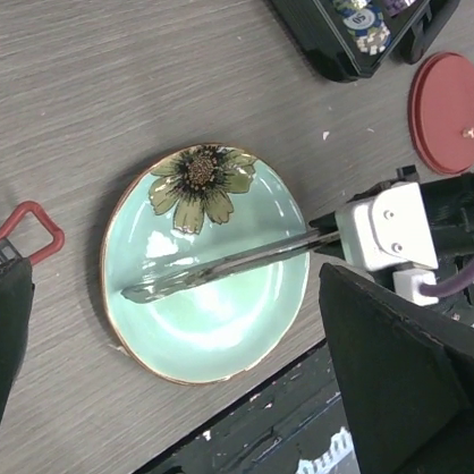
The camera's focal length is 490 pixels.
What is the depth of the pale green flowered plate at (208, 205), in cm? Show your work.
Real span ≈ 19.5 cm
Edges: (204, 145), (204, 382)
Span in the image = 382 − 145 = 237 px
Distance from the camera = focal length × real span / span in the image = 490 × 19.5 / 237 = 40.3 cm
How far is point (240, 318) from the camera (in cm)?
43.4
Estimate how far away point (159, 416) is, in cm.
41.0
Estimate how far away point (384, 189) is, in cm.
29.9
